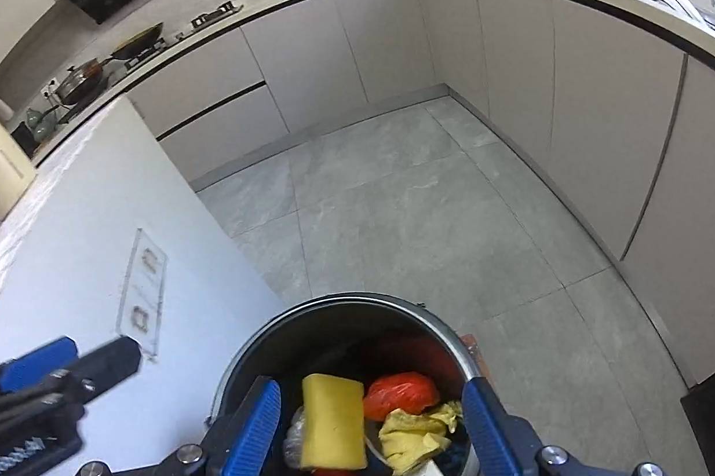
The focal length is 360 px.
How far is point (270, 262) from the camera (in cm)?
134.7
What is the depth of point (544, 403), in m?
0.824
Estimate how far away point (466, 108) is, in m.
1.595
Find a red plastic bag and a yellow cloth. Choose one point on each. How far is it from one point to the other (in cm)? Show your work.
Red plastic bag: pixel (412, 392), depth ≈ 36.8 cm
Yellow cloth: pixel (412, 439), depth ≈ 34.9 cm
Offset across the image ≈ 4.8 cm
Depth offset = 36.8 − 34.9 = 1.9 cm
Total distance = √(offset across the image² + depth offset²) = √(4.8² + 1.9²) = 5.2 cm
